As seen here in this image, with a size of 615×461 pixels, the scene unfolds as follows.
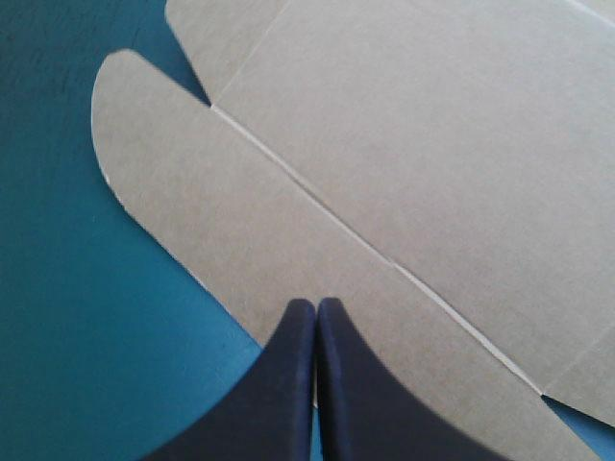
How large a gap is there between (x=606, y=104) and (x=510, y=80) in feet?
0.203

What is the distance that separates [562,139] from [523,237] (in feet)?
0.235

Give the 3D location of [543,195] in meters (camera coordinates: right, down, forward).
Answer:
(0.153, -0.008, 0.309)

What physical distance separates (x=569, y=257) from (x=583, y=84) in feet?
0.390

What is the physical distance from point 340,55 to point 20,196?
26.6 cm

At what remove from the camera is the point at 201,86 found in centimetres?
38.4

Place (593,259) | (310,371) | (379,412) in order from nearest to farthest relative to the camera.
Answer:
(379,412)
(310,371)
(593,259)

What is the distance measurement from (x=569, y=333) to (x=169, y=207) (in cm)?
27.7

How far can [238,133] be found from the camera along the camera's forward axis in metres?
0.368

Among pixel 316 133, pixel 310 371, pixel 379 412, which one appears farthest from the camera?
pixel 316 133

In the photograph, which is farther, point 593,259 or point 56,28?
point 56,28

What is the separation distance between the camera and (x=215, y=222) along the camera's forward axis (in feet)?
1.129

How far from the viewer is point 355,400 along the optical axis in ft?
0.246

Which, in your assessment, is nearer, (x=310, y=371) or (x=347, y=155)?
(x=310, y=371)

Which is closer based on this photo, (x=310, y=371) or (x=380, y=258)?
(x=310, y=371)

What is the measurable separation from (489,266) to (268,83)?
210mm

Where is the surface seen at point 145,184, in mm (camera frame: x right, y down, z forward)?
(-121, -18, 359)

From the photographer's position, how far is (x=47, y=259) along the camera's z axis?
1.129 feet

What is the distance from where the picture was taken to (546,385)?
11.06 inches

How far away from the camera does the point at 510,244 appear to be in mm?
306

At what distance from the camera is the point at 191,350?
0.314m

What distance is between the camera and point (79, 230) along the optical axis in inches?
13.78

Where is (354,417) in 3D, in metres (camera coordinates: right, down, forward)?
(0.007, 0.031, 0.070)
